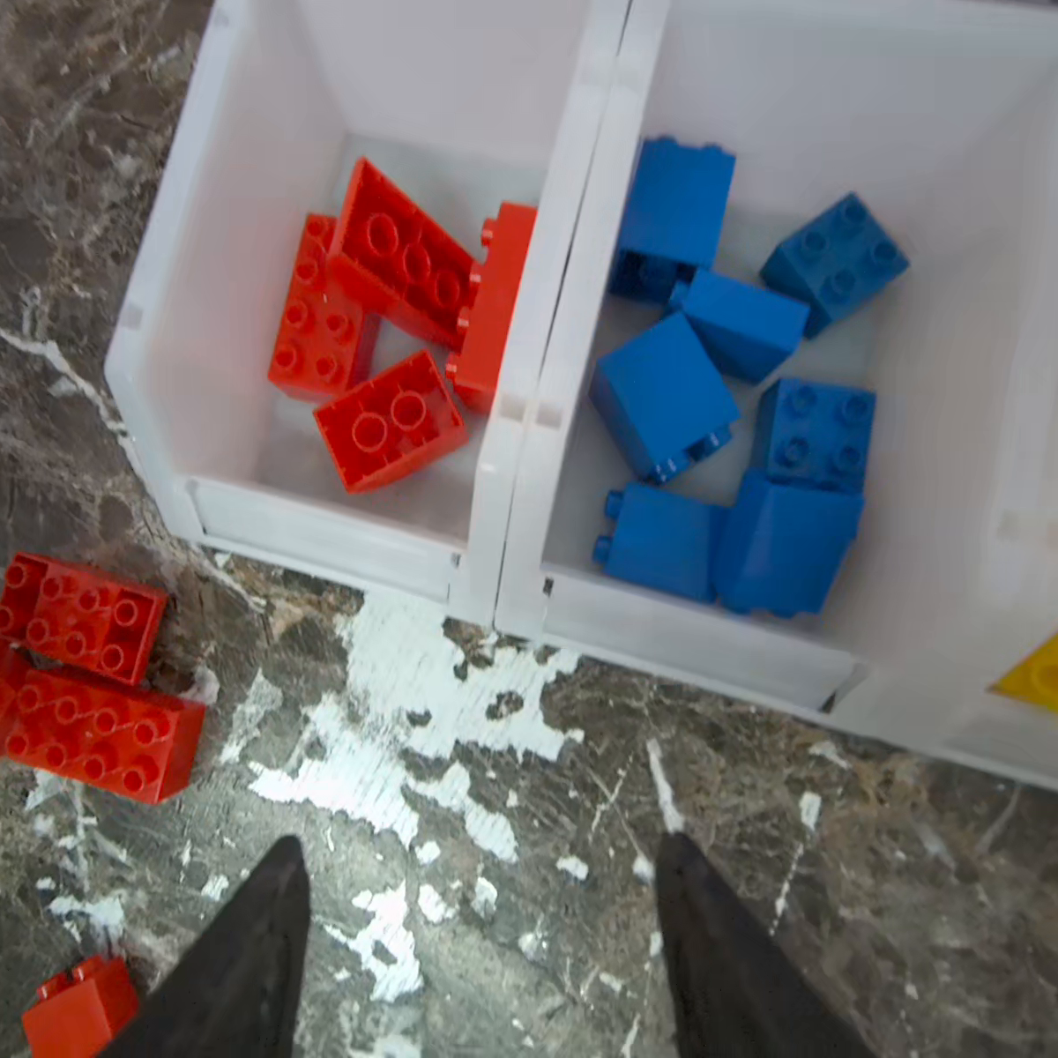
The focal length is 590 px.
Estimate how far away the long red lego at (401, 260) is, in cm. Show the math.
True size ~ 3.8 cm
Edges: (362, 305), (435, 223)
Apparent size = sqrt((435 - 362)**2 + (305 - 223)**2) = 110 px
Distance from the camera = focal length * true size / apparent size = 590 * 3.8 / 110 = 20.4 cm
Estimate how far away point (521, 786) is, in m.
0.221
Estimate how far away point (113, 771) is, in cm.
21.6
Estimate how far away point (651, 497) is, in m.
0.206
